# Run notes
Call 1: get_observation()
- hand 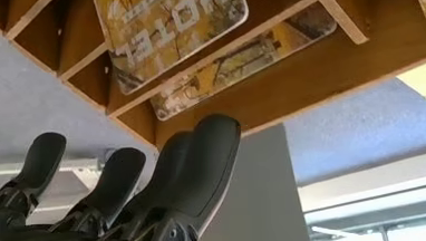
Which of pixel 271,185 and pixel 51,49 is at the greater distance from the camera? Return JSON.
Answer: {"answer": "pixel 271,185"}
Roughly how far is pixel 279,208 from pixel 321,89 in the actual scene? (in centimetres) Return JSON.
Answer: {"answer_cm": 64.0}
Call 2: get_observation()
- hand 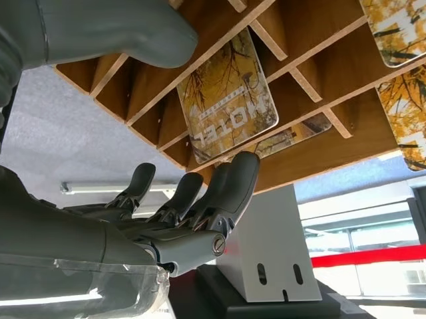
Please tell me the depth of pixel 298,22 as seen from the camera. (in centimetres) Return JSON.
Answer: {"answer_cm": 11.4}
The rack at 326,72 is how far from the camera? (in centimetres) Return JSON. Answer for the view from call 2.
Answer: {"answer_cm": 12.6}
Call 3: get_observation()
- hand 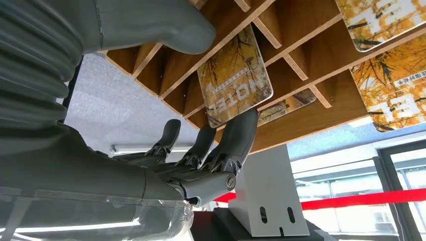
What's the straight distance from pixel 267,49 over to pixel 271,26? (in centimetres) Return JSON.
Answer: {"answer_cm": 1.3}
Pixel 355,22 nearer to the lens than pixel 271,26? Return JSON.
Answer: {"answer": true}
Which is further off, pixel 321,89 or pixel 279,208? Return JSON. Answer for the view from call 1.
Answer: {"answer": "pixel 279,208"}
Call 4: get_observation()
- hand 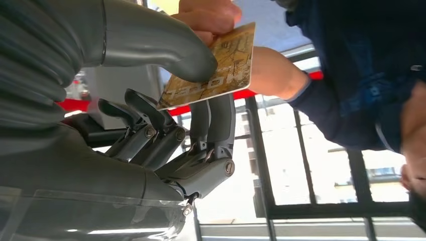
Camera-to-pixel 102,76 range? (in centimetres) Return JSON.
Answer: {"answer_cm": 68.7}
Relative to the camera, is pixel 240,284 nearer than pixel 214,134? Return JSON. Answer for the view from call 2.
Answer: {"answer": false}
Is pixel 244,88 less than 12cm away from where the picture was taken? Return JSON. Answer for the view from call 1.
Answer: {"answer": false}
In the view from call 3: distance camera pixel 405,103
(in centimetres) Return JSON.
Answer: {"answer_cm": 10.2}
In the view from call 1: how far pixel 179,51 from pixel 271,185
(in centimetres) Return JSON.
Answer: {"answer_cm": 67.1}
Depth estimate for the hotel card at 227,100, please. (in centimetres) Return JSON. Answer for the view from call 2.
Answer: {"answer_cm": 13.1}
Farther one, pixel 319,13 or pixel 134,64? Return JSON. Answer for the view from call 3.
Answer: {"answer": "pixel 134,64"}
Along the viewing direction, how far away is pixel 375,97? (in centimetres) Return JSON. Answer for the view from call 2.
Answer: {"answer_cm": 13.4}
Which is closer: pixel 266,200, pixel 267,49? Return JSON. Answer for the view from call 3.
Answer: {"answer": "pixel 267,49"}
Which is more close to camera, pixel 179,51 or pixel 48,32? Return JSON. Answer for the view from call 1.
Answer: {"answer": "pixel 179,51"}
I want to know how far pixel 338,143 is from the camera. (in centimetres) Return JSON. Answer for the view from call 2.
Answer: {"answer_cm": 14.1}
